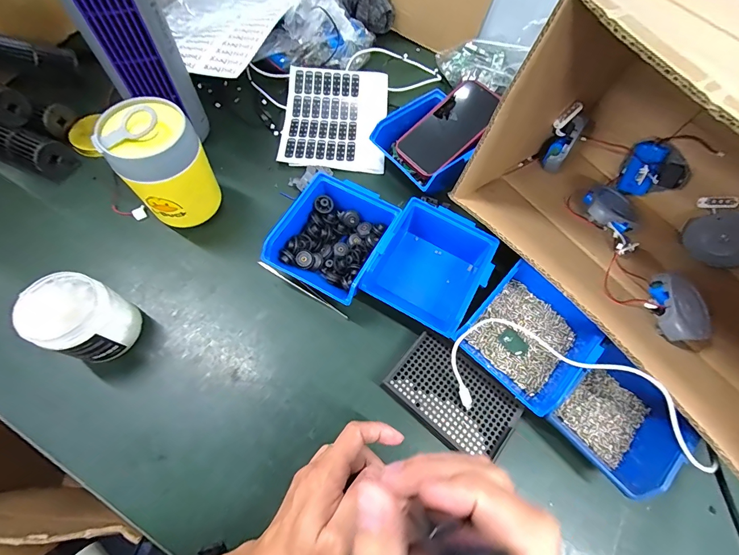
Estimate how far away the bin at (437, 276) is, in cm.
42.1
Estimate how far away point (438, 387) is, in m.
0.374
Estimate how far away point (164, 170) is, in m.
0.374
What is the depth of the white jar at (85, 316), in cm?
36.8
